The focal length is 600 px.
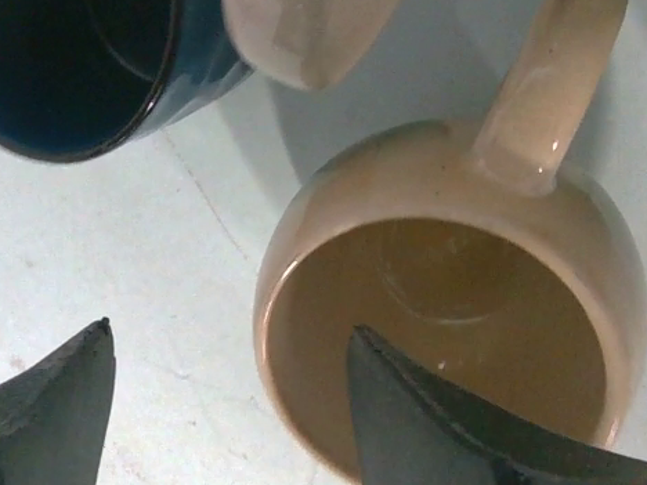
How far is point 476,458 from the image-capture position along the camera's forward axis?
75mm

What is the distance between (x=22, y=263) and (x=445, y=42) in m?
0.224

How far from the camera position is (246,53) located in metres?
0.105

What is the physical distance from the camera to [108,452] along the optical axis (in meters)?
0.321

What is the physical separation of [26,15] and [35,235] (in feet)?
0.402

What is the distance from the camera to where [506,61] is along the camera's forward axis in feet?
0.661

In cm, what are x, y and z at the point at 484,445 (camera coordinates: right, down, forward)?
(2.0, 2.6, 7.9)

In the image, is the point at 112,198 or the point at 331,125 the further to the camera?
the point at 112,198

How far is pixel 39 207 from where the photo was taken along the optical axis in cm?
27.3

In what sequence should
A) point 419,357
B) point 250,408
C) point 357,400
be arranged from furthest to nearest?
point 250,408, point 419,357, point 357,400

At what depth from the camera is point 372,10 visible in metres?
0.109

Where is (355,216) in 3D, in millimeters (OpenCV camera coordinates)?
(7, -6, 135)

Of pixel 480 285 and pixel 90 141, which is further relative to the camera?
pixel 480 285

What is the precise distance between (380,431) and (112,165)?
0.608 feet

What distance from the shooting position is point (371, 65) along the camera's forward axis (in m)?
0.212

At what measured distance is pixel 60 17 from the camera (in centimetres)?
20.7

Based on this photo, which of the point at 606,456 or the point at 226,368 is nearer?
the point at 606,456

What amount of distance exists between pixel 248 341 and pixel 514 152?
16.7cm

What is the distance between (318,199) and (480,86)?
0.283 ft

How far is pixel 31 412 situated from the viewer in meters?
0.084

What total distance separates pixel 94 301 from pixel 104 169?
0.071 m

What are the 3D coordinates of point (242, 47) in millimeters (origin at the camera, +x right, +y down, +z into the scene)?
(-14, -34, 104)

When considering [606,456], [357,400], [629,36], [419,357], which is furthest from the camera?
[419,357]
